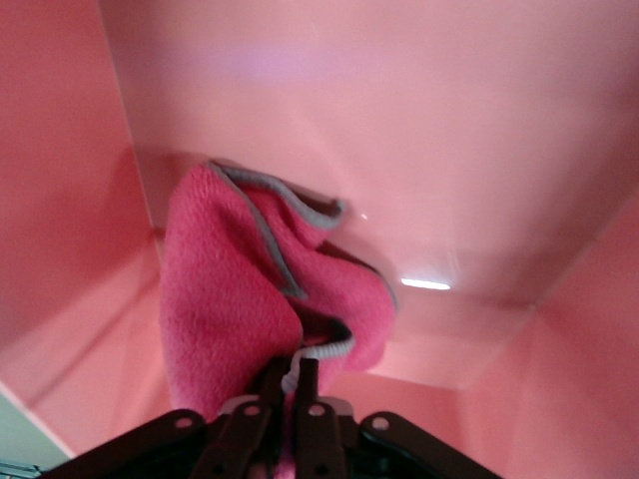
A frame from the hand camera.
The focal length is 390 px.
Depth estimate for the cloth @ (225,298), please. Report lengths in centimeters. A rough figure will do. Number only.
16

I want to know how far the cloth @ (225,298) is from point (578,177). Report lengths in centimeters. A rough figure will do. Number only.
15

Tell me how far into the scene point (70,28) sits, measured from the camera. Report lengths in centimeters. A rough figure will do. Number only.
13

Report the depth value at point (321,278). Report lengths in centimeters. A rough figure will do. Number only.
18

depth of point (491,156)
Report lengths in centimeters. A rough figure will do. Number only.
16

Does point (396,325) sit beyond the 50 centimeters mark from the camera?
No

